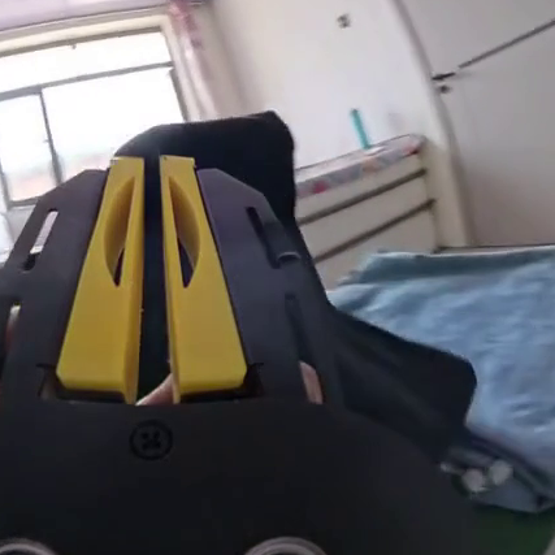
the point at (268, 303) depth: 81 mm.
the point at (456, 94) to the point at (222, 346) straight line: 3327 mm.
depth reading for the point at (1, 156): 3521 mm.
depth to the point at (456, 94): 2669 mm.
